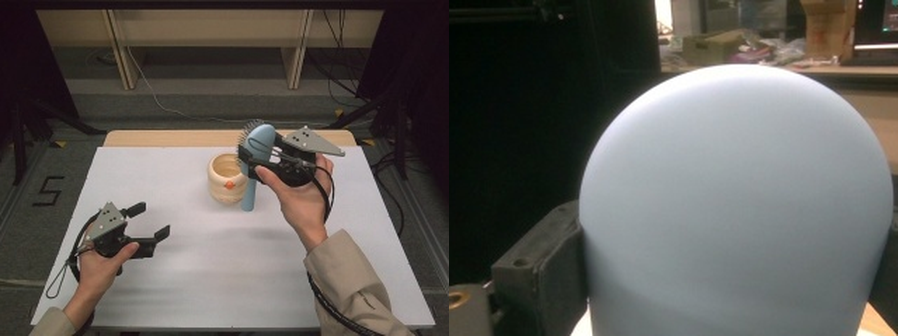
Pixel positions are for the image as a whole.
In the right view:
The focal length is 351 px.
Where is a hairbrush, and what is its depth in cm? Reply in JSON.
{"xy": [731, 233], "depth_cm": 7.4}
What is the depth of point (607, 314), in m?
0.088
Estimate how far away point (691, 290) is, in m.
0.078
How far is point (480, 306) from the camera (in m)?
0.061
